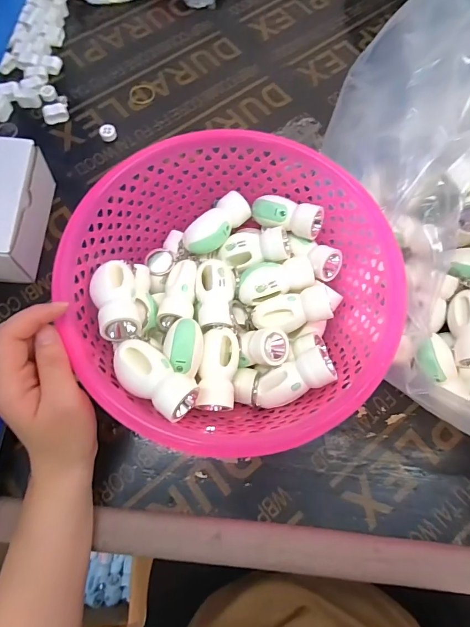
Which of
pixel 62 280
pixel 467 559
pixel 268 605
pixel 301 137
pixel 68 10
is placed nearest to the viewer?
pixel 62 280

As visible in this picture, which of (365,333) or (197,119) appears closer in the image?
(365,333)

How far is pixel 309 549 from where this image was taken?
0.29m

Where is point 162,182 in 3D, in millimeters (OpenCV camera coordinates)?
(-65, -118, 335)

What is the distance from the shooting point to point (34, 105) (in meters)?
0.44

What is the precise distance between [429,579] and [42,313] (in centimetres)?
35.3

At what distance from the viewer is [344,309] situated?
33.6 centimetres

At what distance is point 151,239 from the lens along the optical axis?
363mm

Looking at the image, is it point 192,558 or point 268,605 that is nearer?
point 192,558

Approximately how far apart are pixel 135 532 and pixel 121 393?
0.13 meters

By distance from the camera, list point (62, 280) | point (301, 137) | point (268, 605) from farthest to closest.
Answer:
1. point (301, 137)
2. point (268, 605)
3. point (62, 280)

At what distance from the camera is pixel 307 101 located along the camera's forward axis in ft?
1.51

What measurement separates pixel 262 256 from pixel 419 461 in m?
0.23

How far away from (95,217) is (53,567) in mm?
257

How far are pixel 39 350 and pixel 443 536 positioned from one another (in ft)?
1.15

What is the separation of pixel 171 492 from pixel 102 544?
6.4 centimetres

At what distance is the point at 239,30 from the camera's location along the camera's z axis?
0.49m

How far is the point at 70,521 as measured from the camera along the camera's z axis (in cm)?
26.8

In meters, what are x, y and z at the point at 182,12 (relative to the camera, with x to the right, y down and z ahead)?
(-0.071, -0.405, 0.502)

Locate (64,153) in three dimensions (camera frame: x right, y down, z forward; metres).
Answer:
(-0.195, -0.183, 0.427)

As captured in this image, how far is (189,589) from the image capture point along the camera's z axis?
46.5 centimetres

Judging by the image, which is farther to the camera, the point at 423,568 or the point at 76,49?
the point at 76,49

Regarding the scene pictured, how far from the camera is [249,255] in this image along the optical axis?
1.090 feet
